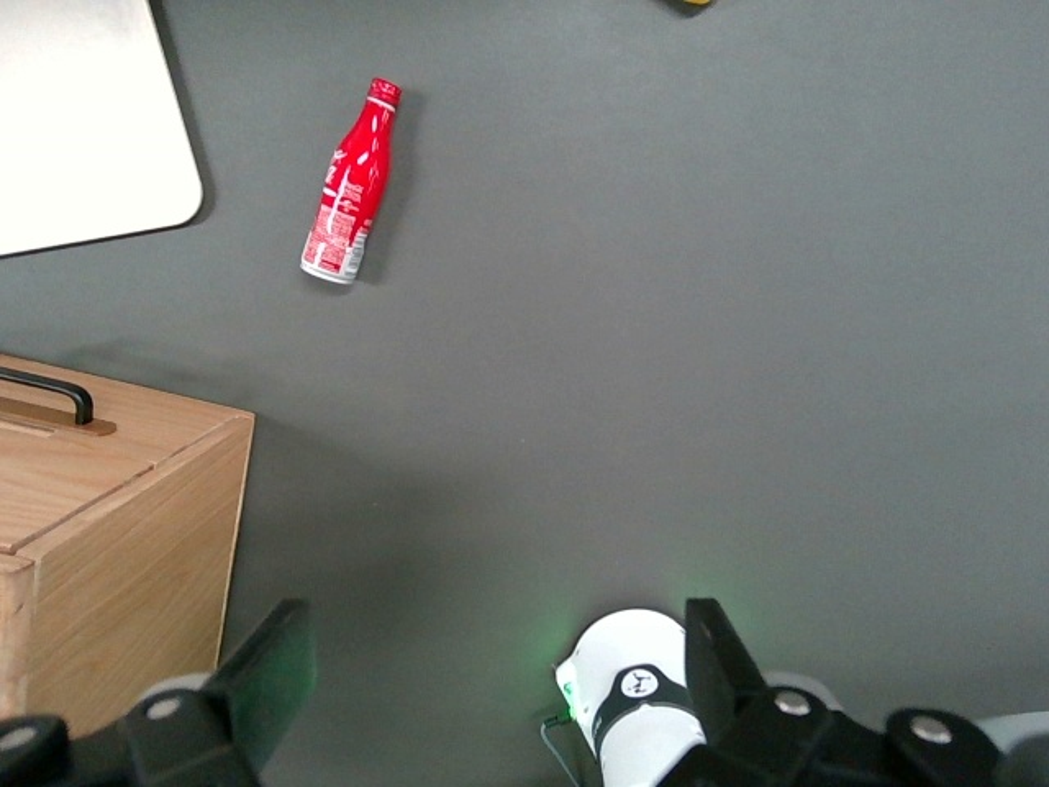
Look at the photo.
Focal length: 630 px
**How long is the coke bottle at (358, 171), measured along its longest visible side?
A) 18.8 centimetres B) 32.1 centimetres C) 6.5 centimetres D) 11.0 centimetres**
A

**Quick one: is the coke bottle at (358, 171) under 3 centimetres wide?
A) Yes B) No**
B

